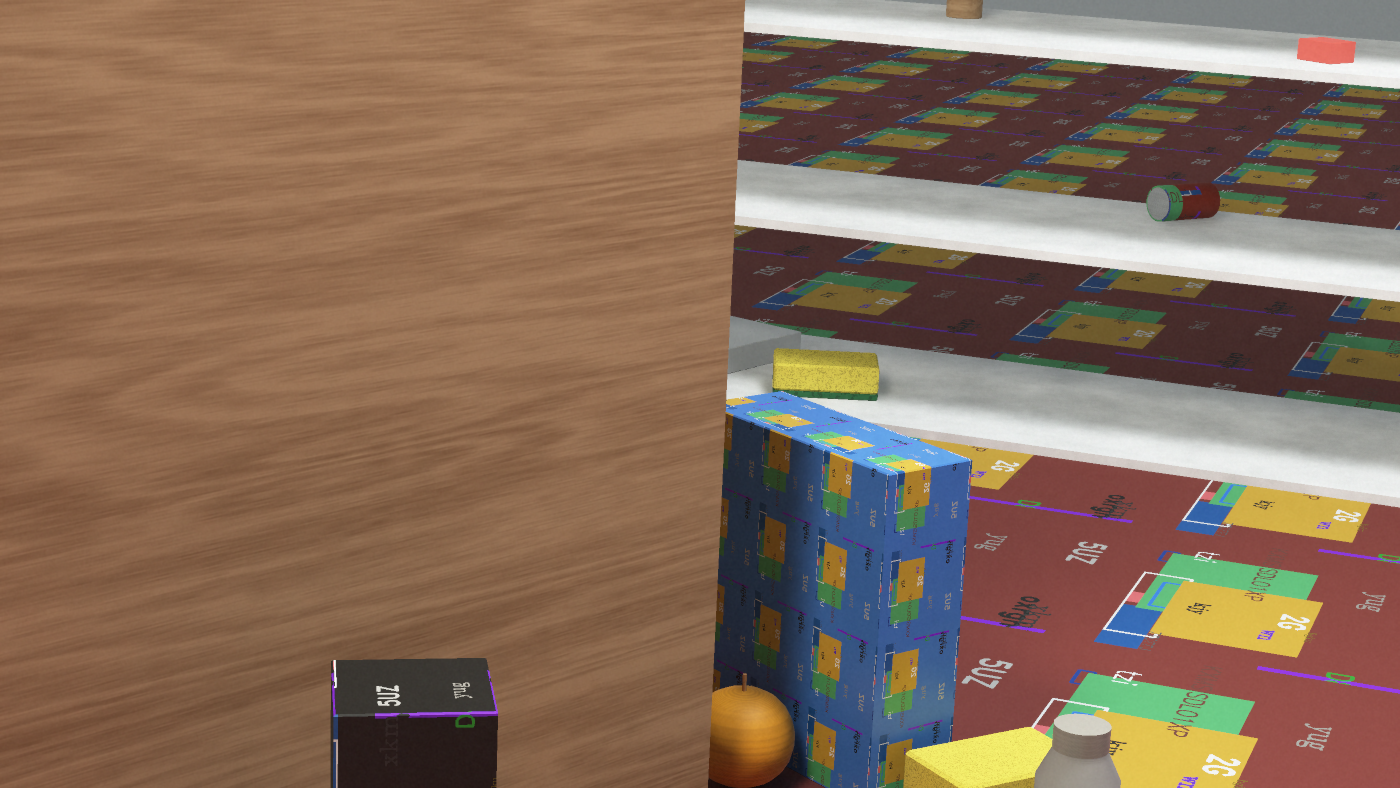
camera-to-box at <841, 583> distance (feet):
5
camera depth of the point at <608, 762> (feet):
4
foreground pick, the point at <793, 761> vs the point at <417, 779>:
point at <417, 779>
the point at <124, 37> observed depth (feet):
3
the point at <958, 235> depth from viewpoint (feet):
7
